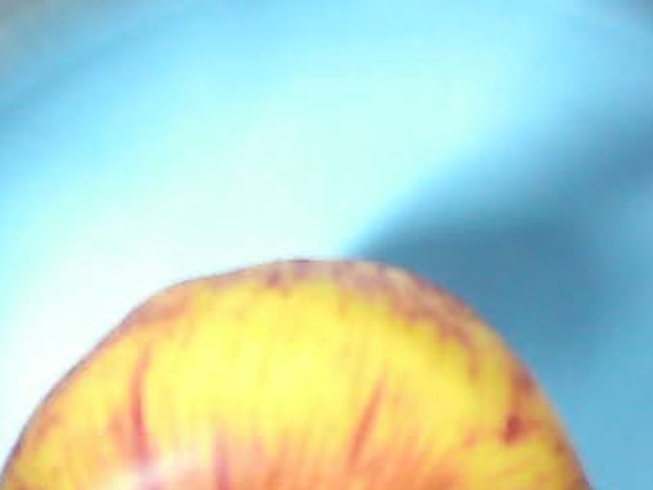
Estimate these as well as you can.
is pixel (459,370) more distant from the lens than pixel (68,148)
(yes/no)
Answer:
No.
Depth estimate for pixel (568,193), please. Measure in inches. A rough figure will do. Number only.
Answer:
6
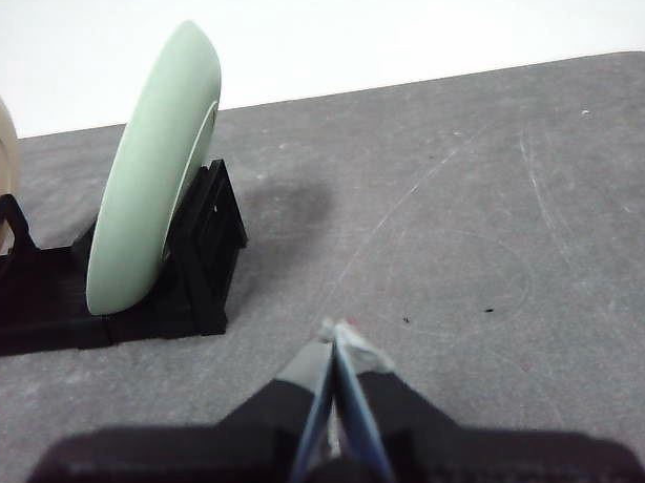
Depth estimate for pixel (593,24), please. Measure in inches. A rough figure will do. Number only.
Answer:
27
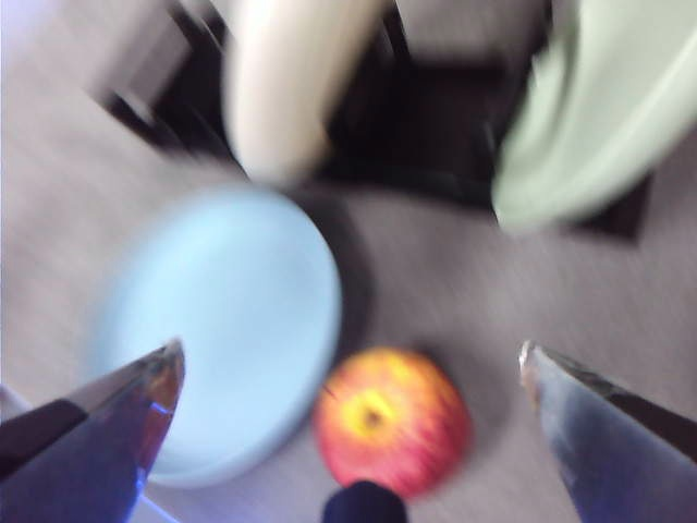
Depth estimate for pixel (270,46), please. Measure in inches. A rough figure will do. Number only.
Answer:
8
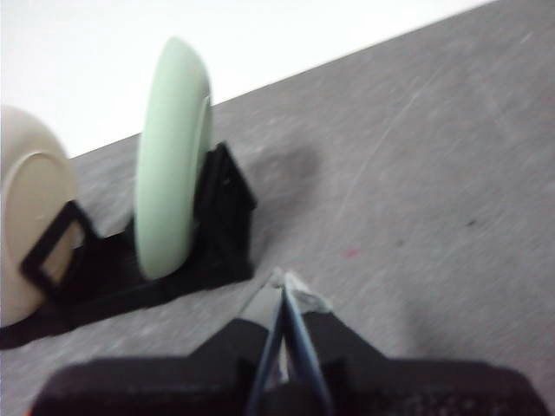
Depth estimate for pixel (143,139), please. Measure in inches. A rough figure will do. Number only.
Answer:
9
